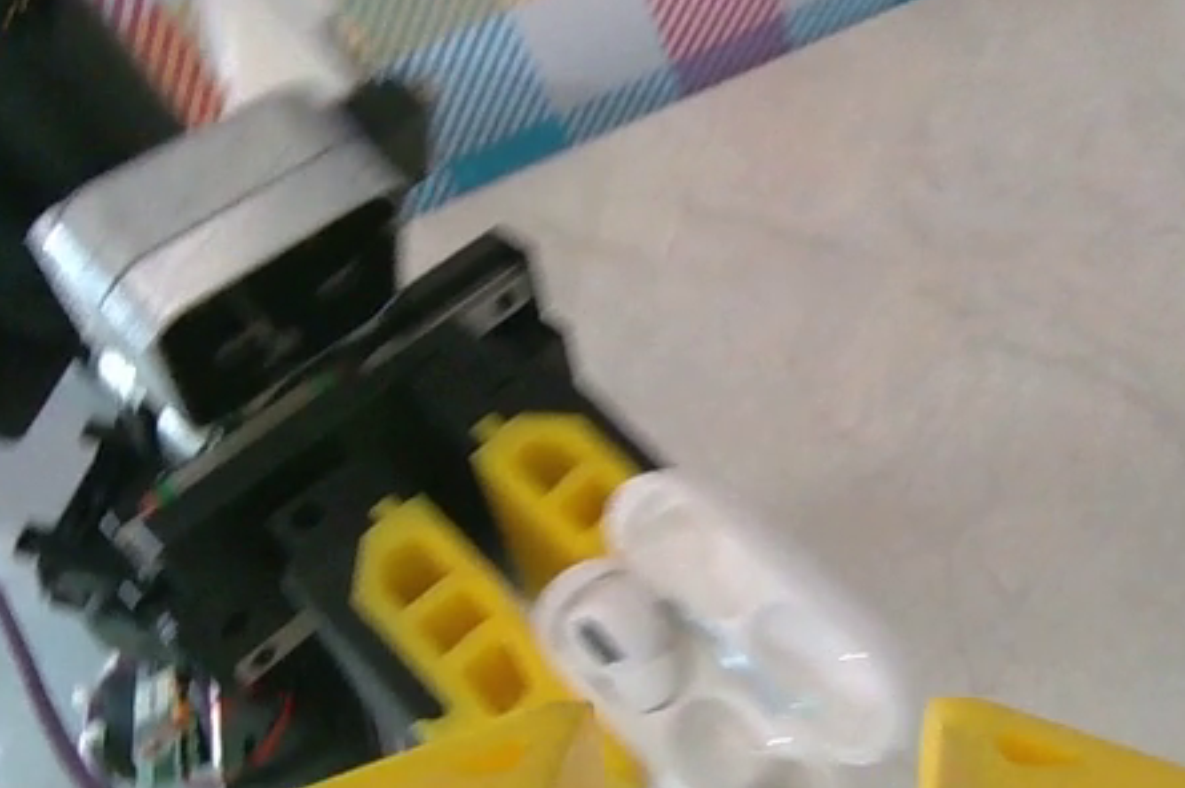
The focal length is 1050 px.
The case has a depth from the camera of 0.169 metres.
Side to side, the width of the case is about 0.053 metres.
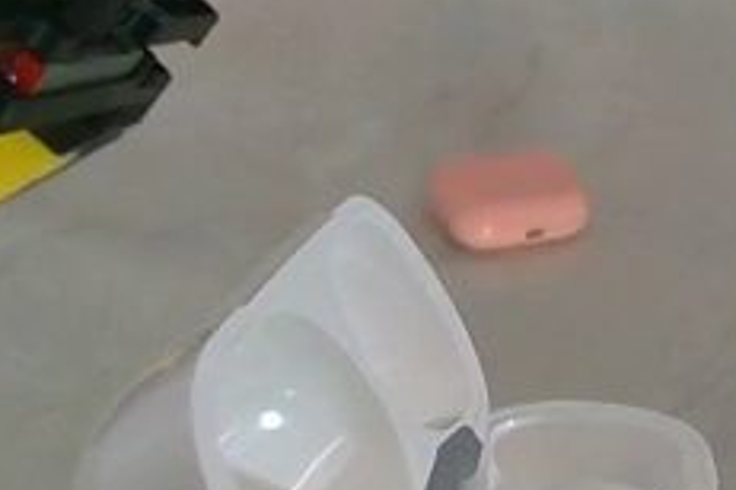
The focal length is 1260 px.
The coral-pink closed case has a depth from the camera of 0.479 metres.
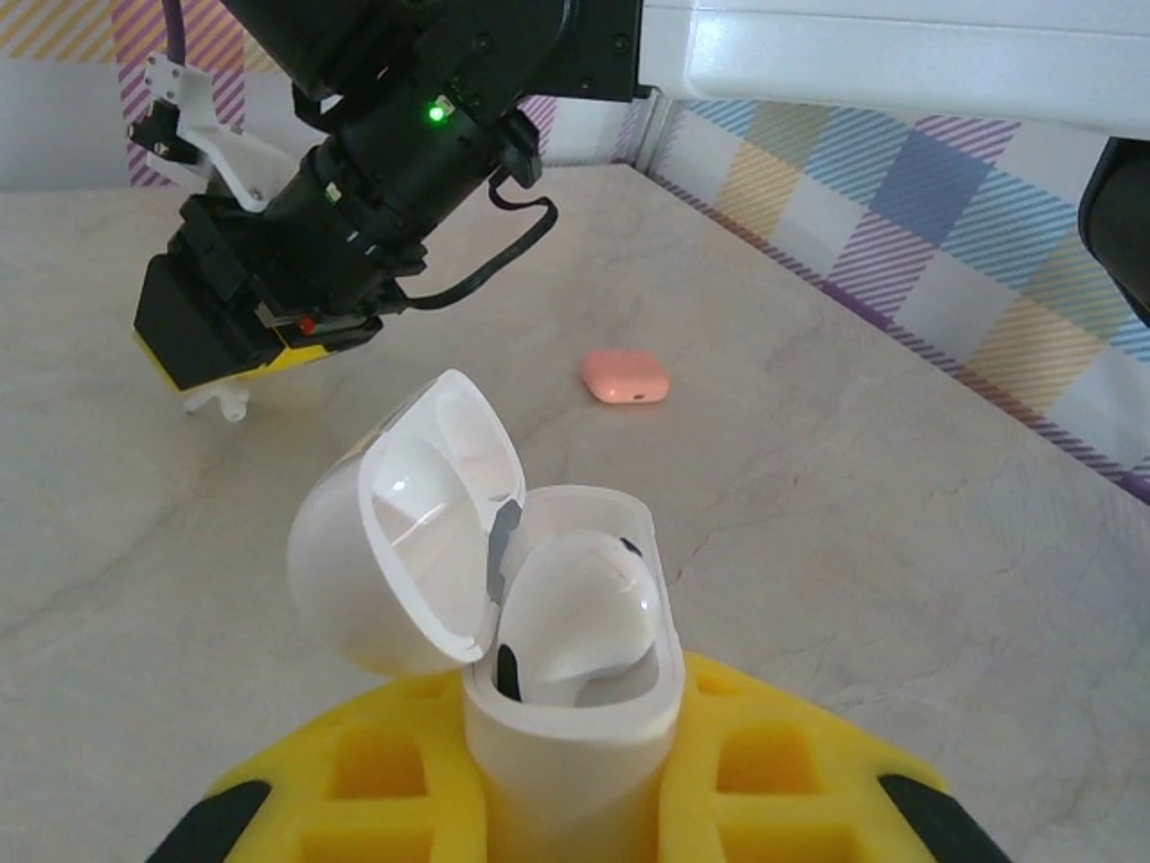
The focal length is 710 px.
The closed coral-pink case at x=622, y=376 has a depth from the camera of 0.474 metres.
